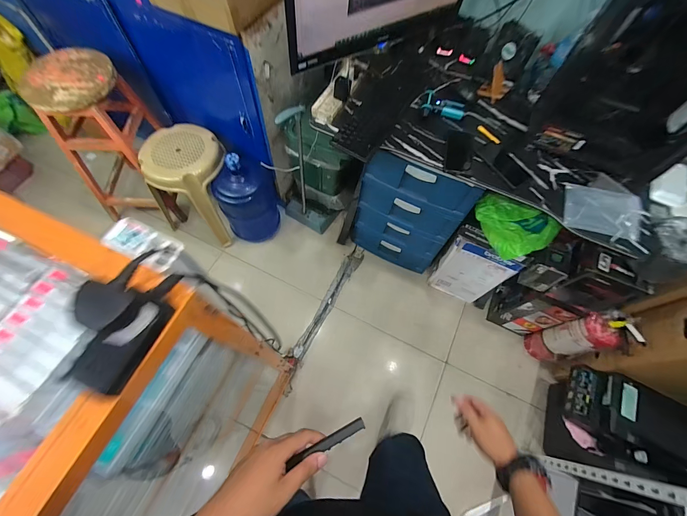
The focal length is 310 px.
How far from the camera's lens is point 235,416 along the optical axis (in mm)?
754

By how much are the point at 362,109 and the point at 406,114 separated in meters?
0.142

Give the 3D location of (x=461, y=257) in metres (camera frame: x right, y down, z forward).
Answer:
(0.494, -0.003, 1.288)

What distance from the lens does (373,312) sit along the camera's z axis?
59.52 inches

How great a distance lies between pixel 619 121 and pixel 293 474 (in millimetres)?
1237

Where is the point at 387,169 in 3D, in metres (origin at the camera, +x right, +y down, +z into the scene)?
(0.159, -0.314, 1.100)

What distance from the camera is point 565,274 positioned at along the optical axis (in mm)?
1032

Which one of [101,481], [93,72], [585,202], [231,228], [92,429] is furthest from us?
[231,228]

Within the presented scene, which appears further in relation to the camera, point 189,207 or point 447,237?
point 189,207

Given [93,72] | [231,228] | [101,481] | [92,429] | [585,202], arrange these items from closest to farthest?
[92,429]
[101,481]
[585,202]
[93,72]
[231,228]

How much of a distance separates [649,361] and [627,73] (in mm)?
914

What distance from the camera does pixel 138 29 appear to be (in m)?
1.164

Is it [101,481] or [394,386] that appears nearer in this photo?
[101,481]

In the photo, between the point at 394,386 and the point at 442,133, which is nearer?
the point at 442,133

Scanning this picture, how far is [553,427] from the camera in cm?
135.0

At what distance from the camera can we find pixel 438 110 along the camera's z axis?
0.980 meters

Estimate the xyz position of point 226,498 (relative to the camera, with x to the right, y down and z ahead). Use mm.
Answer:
(-129, 265, 340)

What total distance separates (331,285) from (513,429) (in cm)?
103.5

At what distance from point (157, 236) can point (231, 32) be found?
797mm

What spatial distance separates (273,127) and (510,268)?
3.587ft

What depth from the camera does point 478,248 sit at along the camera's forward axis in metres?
1.189

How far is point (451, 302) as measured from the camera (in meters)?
1.528

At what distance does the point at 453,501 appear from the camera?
3.995ft
